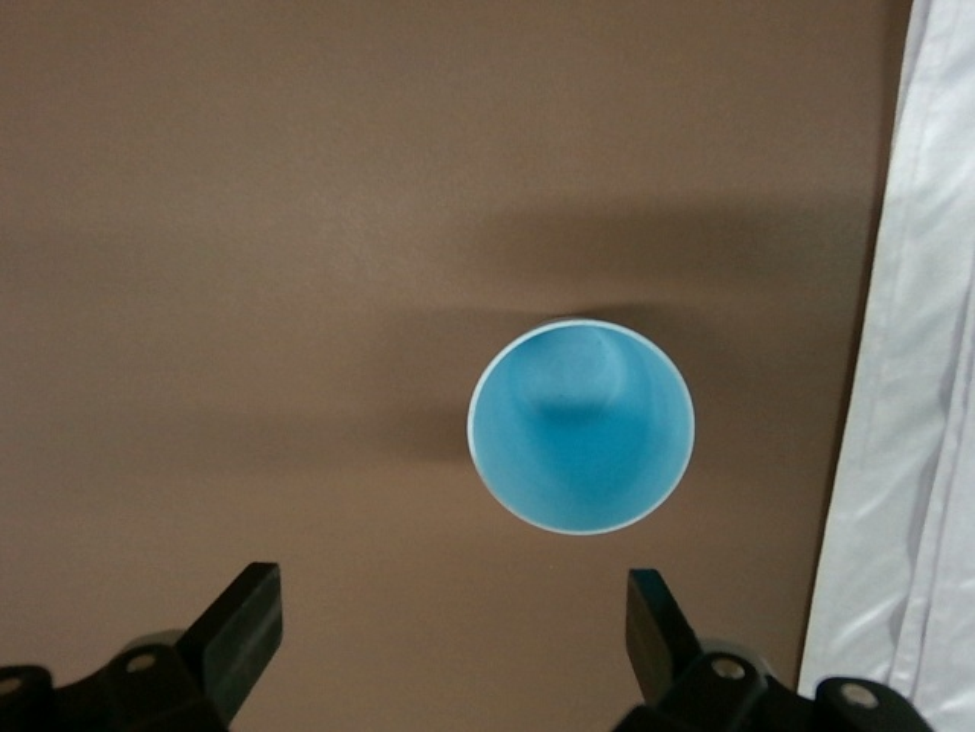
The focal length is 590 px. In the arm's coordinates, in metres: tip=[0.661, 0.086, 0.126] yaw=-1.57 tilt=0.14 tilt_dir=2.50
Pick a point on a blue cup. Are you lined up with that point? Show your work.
Blue cup: pixel (581, 418)
Where the gripper would land: (492, 447)
Error right in the image ≈ 0.043 m
Error up in the image ≈ 0.015 m
Image right, in the arm's axes = (cos(yaw), sin(yaw)) = (cos(-1.57), sin(-1.57)) = (0.001, -1.000)
Image up, in the arm's axes = (-sin(yaw), cos(yaw)) = (1.000, 0.001)
Move = error right × image right + error up × image up = 0.043 × (0.001, -1.000) + 0.015 × (1.000, 0.001) = (0.015, -0.043) m
Target = tip + move = (0.661, 0.086) + (0.015, -0.043) = (0.676, 0.043) m
Distance to move = √(0.015² + (-0.043)²) = 0.046 m
Lined up (within 0.02 m)? 0.046 ≥ 0.02, so no
